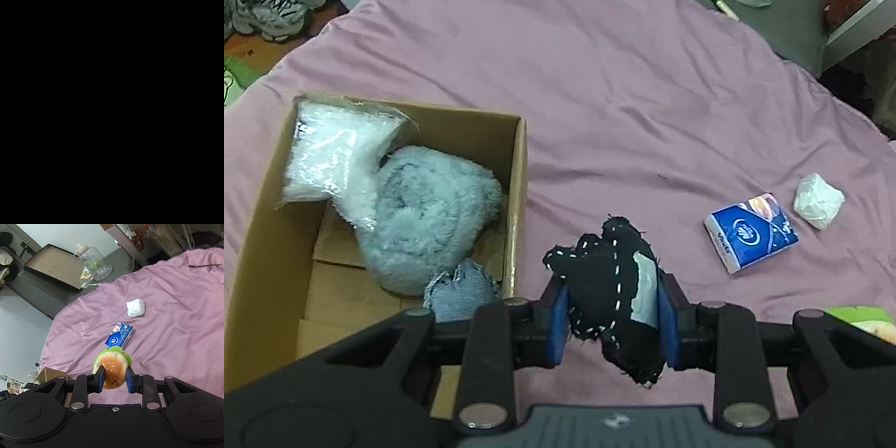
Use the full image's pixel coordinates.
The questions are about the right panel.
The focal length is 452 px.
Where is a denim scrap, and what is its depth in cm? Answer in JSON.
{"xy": [460, 294], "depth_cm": 24.4}
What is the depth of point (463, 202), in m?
0.250
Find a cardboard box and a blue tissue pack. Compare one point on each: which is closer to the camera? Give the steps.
Cardboard box: pixel (258, 233), depth ≈ 19.1 cm
Blue tissue pack: pixel (751, 240), depth ≈ 35.5 cm
Compare the depths: 19.1 < 35.5
Closer to the camera: cardboard box
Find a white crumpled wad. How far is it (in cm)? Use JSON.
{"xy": [820, 201], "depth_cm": 39.2}
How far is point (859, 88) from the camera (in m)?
0.933
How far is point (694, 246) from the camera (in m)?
0.361
